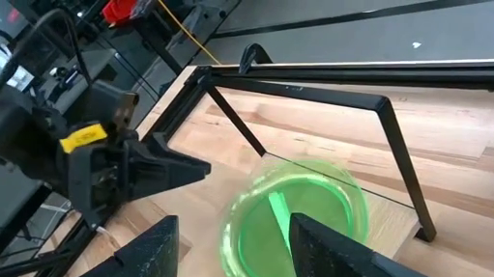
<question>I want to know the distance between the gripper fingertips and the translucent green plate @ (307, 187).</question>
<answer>It's 0.248 m.</answer>
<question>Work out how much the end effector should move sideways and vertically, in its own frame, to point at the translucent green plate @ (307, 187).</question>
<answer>It's 0.098 m right and 0.076 m down.</answer>
